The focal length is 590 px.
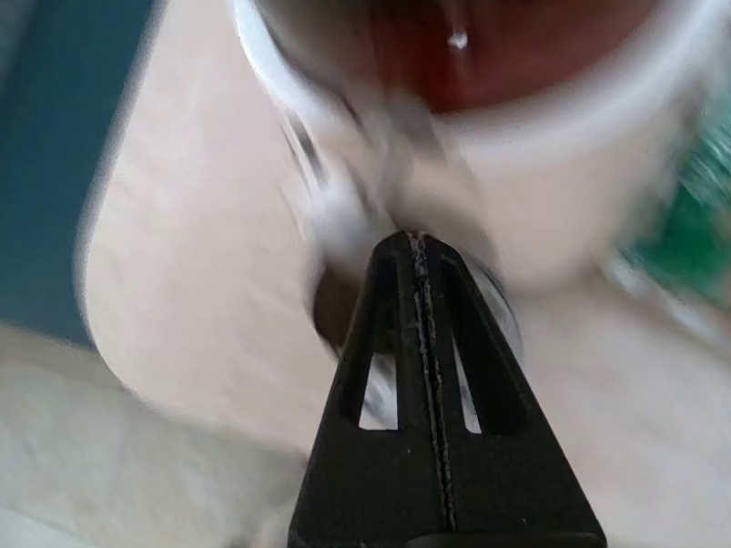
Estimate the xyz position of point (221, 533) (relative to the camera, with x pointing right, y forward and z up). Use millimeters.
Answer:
(-304, 1216, -550)

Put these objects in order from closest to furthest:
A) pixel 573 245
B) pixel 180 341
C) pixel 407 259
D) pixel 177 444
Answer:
pixel 407 259
pixel 573 245
pixel 180 341
pixel 177 444

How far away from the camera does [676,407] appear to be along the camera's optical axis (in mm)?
372

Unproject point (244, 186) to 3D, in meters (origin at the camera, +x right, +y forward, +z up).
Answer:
(-0.105, 0.506, 0.076)

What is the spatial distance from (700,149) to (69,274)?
869 mm

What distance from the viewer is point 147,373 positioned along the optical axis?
0.49 m

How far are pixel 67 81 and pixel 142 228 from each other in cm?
65.1

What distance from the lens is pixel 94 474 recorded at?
134.7cm

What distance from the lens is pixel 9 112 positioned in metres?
1.04

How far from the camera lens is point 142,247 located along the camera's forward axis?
0.52m

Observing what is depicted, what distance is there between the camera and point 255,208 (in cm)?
49.8

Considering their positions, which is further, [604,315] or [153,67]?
[153,67]

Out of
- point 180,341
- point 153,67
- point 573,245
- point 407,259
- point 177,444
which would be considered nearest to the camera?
point 407,259

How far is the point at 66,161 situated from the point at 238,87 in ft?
1.88

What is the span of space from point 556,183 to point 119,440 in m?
1.35

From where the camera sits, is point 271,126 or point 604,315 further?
point 271,126

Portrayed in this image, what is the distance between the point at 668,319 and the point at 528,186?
215 mm

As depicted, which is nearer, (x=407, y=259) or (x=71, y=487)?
(x=407, y=259)

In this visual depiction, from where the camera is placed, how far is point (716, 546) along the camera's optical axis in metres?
0.35

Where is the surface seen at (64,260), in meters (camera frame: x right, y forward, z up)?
(-0.477, 0.911, 0.021)

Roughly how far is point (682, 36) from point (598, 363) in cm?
25.3

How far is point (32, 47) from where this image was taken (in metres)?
1.06

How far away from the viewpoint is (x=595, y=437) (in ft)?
1.25
